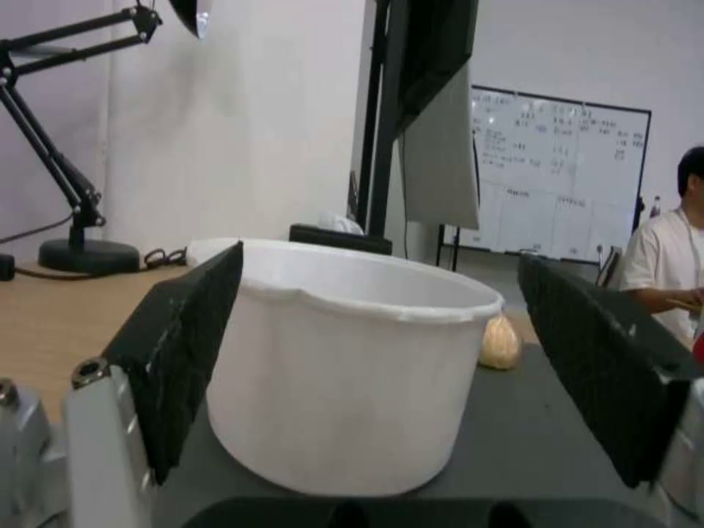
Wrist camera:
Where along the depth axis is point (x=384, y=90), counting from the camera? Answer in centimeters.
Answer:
91.4 cm
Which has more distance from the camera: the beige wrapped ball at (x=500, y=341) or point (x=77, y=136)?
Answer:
point (x=77, y=136)
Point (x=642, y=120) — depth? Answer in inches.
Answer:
111.9 in
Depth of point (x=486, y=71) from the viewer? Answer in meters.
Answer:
2.830 m
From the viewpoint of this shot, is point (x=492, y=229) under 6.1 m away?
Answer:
yep
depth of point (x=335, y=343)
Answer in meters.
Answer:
0.186 m
